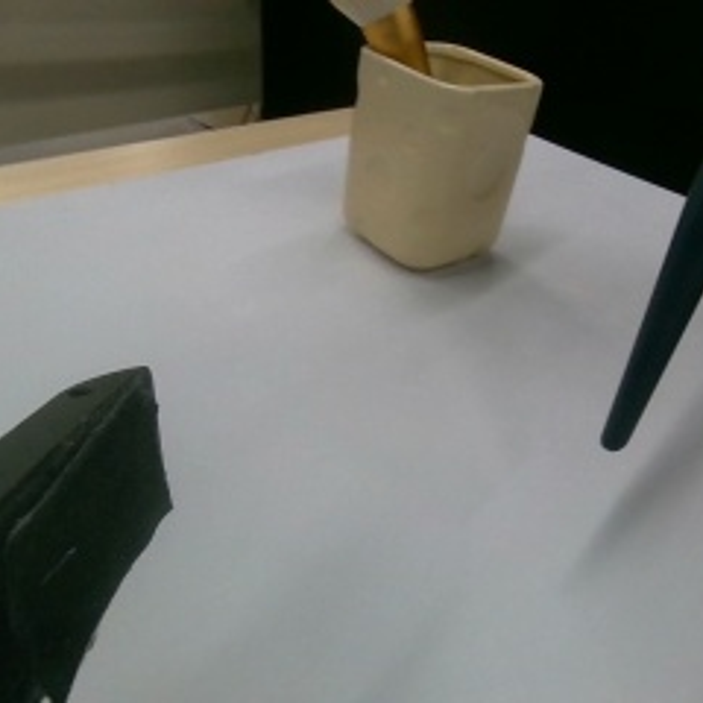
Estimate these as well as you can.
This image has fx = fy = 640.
Trimming the picture strip by strip from its bottom, does the makeup brush located at (x=695, y=244) survive longer than the cup located at (x=440, y=124)?
[1] no
[2] yes
[1]
Starting at the makeup brush located at (x=695, y=244) in the picture, which horizontal direction leads toward the cup located at (x=440, y=124), left or right?
[1] right
[2] left
[2]
A vertical partition drawn in the image halfway between the cup located at (x=440, y=124) and the makeup brush located at (x=695, y=244) splits the picture in two. Which part holds the makeup brush located at (x=695, y=244): right or left?
[1] right
[2] left
[1]
